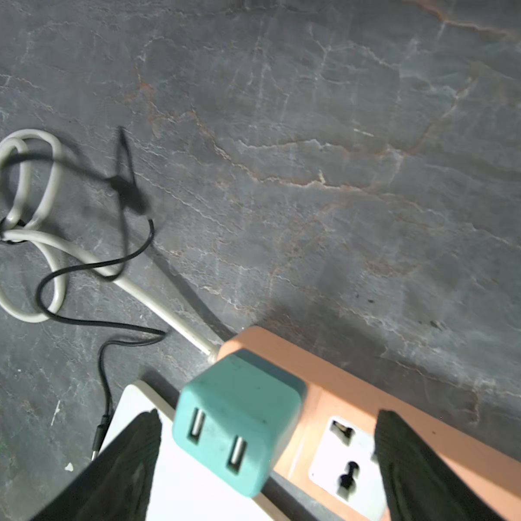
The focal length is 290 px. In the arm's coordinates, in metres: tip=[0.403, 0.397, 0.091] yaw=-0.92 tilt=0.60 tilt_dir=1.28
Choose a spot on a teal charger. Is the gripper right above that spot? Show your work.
Teal charger: pixel (240, 404)
Spot straight below the gripper: (304, 380)
Error right in the image ≈ -0.016 m
Error up in the image ≈ -0.001 m
Image right, in the arm's axes = (cos(yaw), sin(yaw)) = (cos(-0.92), sin(-0.92)) = (0.606, -0.796)
Image up, in the arm's axes = (-sin(yaw), cos(yaw)) = (0.796, 0.606)
Move = error right × image right + error up × image up = -0.016 × (0.606, -0.796) + (-0.001) × (0.796, 0.606) = (-0.010, 0.012) m
Goal = tip + move = (0.403, 0.397) + (-0.010, 0.012) = (0.393, 0.409) m
Length of the move = √((-0.010)² + 0.012²) = 0.016 m
Lined up (within 0.02 m)? 0.016 < 0.02, so yes
